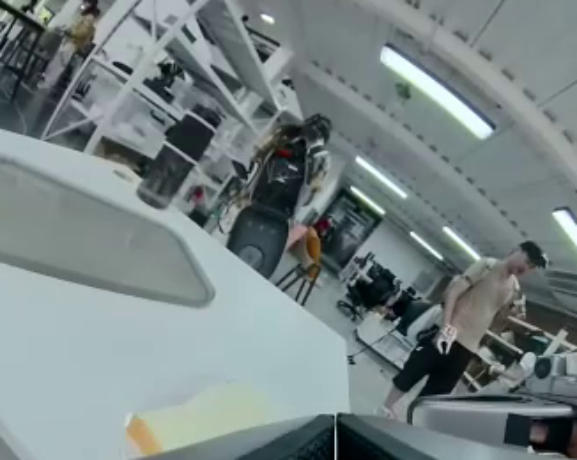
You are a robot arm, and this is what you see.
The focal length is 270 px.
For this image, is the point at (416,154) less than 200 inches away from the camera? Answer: Yes
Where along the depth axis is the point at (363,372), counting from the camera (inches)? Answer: 99.7 inches
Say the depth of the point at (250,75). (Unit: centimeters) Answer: 288.7 centimeters
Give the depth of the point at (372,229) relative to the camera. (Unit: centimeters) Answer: 441.3 centimeters
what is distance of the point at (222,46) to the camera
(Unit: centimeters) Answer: 259.3 centimeters
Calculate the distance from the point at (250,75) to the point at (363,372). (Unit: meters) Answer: 3.489 meters
